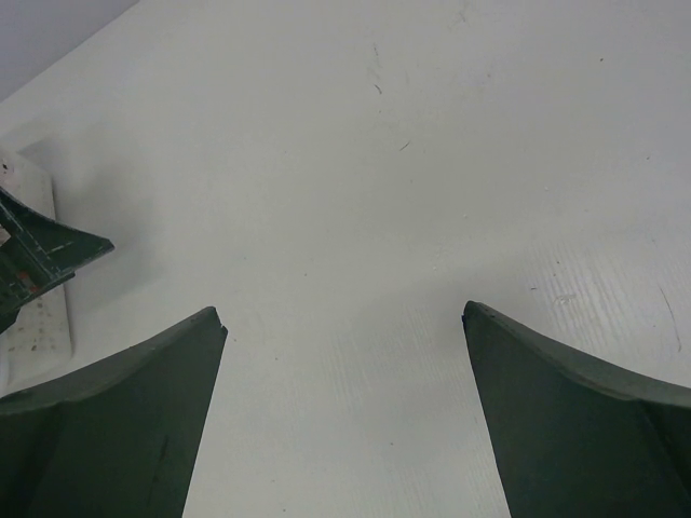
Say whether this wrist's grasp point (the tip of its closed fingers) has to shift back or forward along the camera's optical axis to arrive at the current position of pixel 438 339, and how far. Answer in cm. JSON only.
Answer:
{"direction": "forward", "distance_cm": 22.2}

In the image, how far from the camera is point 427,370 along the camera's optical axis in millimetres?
372

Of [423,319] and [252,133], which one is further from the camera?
[252,133]

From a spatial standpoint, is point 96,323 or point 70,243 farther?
point 96,323

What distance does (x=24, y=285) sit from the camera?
0.375 metres

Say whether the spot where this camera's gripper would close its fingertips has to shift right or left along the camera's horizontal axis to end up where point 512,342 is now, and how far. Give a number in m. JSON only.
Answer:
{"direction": "right", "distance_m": 0.043}

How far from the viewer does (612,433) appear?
67mm

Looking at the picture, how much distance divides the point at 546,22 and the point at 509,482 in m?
0.392

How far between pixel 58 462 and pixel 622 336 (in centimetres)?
36.2

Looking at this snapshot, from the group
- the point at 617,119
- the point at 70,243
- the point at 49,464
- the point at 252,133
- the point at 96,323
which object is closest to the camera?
the point at 49,464

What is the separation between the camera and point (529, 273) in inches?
13.73

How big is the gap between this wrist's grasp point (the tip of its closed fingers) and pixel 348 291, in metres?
0.259

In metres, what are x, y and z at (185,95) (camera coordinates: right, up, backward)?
(-0.199, 0.209, -0.516)

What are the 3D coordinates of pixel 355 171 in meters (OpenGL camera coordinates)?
(0.009, 0.093, -0.418)

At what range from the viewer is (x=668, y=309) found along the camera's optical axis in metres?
0.310

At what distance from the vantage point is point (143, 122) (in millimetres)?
539

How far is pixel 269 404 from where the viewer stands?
0.430 metres

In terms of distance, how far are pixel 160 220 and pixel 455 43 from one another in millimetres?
381

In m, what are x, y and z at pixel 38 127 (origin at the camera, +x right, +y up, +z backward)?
(-0.461, 0.205, -0.623)

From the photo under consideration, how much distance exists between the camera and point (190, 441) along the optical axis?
0.119 meters

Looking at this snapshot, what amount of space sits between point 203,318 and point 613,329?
0.317 m

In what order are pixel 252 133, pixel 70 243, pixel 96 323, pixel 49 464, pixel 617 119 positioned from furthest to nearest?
1. pixel 96 323
2. pixel 252 133
3. pixel 70 243
4. pixel 617 119
5. pixel 49 464

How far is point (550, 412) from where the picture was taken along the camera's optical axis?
8.7cm

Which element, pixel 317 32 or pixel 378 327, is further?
pixel 317 32

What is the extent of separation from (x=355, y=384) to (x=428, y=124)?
0.254 m

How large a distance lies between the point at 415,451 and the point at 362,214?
8.76 inches

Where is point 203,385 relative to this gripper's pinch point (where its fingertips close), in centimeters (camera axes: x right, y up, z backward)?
(-4.3, -2.0, 2.0)
